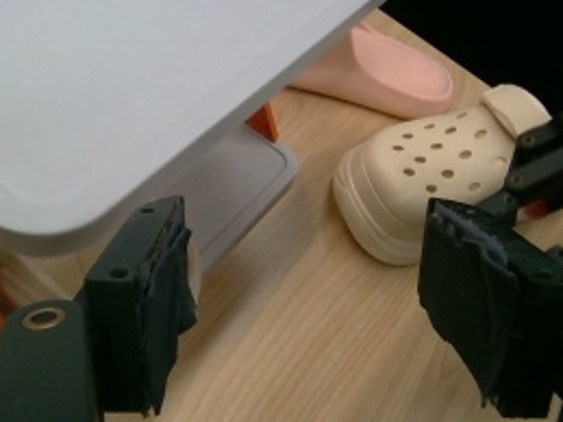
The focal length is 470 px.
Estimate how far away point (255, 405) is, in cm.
27.6
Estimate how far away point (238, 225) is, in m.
0.331
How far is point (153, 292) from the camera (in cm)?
7.8
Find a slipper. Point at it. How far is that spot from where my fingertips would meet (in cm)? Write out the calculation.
Where the fingertips would meet: at (300, 234), depth ≈ 11.2 cm
Slipper: at (440, 155), depth ≈ 34.0 cm
Forward = object depth - fingertip depth = 34.0 - 11.2 = 22.8 cm
Right of the fingertips ≈ 12.1 cm
Down from the fingertips ≈ -5.3 cm
Total distance = √(forward² + right² + down²) = √(22.8² + 12.1² + (-5.3)²) = 26.4 cm
